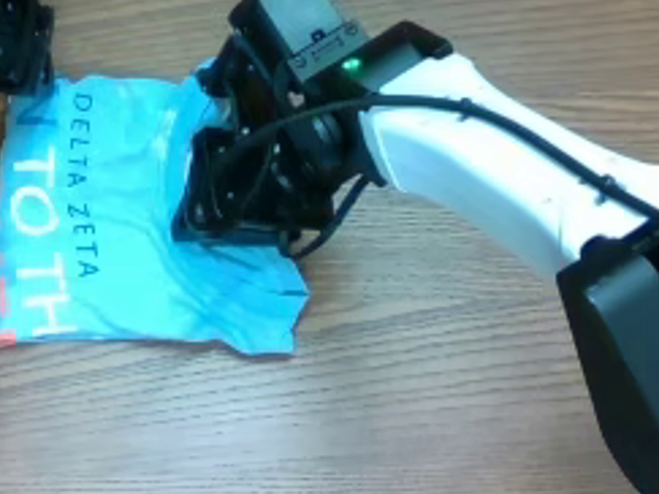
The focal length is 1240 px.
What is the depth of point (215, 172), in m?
0.789
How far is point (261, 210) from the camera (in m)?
0.796
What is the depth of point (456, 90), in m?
0.612
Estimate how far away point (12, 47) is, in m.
0.793
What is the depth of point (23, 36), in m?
0.794
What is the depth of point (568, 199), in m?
0.520
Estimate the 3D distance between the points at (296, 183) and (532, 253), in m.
0.234
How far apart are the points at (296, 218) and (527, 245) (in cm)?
27.3
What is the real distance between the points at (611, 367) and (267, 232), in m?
0.343
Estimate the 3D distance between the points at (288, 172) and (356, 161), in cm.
9.9
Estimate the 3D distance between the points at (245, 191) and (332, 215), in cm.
7.3
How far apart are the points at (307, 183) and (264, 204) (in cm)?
4.0
